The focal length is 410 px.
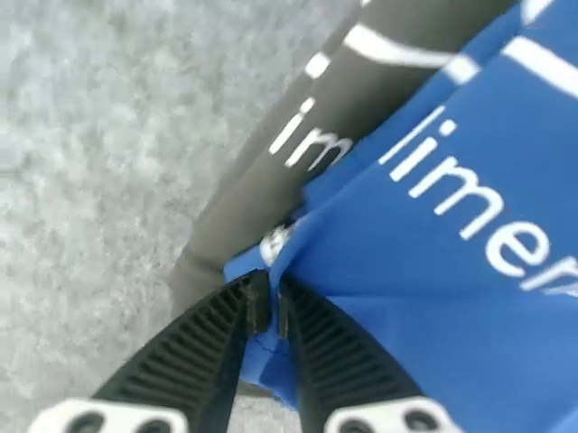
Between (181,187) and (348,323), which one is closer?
(348,323)

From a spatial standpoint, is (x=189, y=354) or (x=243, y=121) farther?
(x=243, y=121)

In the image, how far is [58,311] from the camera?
0.605ft

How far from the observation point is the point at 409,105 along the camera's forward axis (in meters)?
0.10

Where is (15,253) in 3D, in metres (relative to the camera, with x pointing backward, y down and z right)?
(-0.171, 0.015, -0.118)

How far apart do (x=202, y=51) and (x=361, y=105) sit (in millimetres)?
57

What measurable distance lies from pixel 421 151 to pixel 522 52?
30 millimetres

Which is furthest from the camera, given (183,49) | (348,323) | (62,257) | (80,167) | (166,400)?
(62,257)

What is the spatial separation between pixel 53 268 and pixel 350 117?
0.471 feet

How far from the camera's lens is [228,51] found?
12.7 cm

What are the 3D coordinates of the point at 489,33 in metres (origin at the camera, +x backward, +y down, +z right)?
(-0.095, -0.042, 0.044)

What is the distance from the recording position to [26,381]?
0.683ft

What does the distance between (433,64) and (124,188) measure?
114mm

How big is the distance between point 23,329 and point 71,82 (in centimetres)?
12.5

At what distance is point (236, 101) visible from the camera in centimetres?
13.4

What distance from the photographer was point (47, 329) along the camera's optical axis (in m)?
0.19

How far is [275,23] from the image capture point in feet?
0.40

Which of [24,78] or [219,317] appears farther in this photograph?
[24,78]

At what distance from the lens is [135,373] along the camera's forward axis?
0.09 metres

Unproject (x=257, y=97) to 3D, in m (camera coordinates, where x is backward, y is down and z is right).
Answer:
(-0.133, -0.039, -0.013)

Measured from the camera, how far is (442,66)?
0.10 m

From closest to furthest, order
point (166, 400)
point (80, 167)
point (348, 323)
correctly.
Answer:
point (166, 400) → point (348, 323) → point (80, 167)

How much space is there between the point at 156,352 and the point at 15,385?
17.4 centimetres
